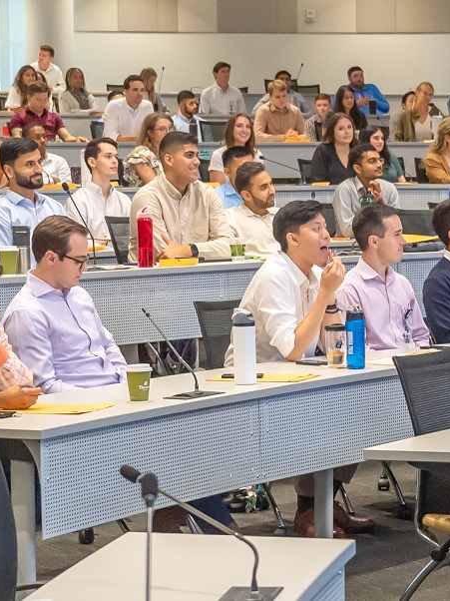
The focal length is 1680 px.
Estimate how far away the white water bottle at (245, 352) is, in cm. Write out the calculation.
Endpoints: (242, 309), (245, 386)
Physical span ≈ 22.4 cm
Span in the image = √((245 - 242)² + (386 - 309)²) = 77 px
Depth = focal length · physical span / span in the image = 1680 · 22.4 / 77 = 488.7 cm
